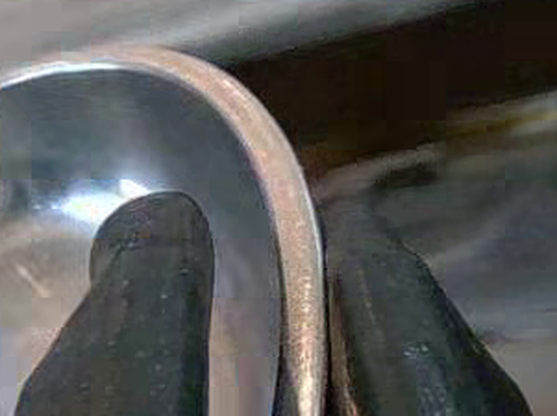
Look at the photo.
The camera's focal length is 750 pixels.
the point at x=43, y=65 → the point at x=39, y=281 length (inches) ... 2.0
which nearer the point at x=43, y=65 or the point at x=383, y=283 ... point at x=383, y=283
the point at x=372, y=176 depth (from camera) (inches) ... 38.2
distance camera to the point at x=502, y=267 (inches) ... 34.3
